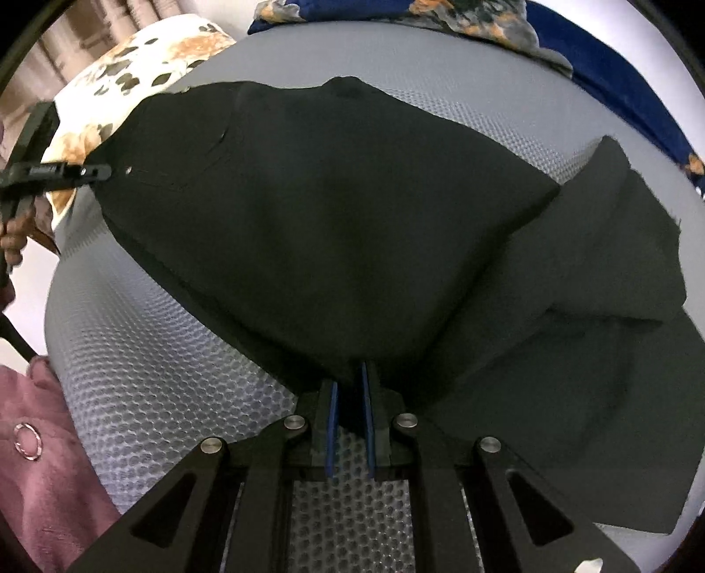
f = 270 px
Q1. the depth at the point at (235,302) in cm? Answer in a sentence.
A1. From where the picture was taken, the point at (235,302) is about 13.8 centimetres away.

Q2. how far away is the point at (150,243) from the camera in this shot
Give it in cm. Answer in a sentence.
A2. The distance between the camera and the point at (150,243) comes out to 15.5 centimetres.

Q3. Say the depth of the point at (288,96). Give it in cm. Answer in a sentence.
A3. The range from the camera to the point at (288,96) is 18.3 centimetres.

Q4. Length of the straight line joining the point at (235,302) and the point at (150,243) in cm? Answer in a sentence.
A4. Measured point to point, the point at (235,302) and the point at (150,243) are 9.4 centimetres apart.

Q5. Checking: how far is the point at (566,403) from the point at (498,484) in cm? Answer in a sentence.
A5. Taking depth into account, the point at (566,403) and the point at (498,484) are 8.9 centimetres apart.

